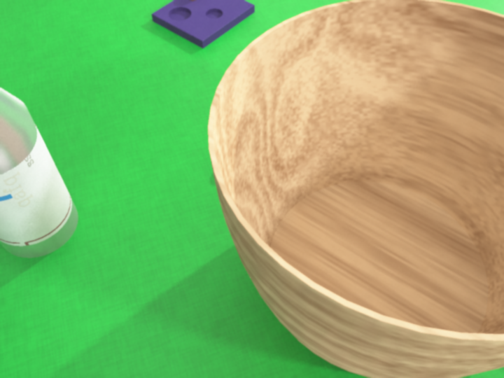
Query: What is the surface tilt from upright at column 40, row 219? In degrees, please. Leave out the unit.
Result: 0
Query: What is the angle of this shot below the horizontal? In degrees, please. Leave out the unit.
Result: 53
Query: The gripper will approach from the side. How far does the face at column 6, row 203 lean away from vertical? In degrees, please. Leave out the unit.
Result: 0
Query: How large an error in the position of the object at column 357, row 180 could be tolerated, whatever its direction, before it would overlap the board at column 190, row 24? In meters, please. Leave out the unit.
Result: 0.177
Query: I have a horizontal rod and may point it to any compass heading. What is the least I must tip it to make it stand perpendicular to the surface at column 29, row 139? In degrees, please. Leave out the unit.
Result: 0
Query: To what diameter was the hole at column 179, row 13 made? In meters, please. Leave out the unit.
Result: 0.022
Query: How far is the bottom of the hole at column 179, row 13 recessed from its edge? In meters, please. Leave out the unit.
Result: 0.005
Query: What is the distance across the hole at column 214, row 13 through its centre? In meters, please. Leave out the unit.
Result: 0.016
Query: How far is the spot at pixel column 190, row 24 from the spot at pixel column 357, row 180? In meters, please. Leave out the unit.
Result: 0.224
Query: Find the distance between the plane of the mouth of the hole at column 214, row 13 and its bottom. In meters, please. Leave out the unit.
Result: 0.004
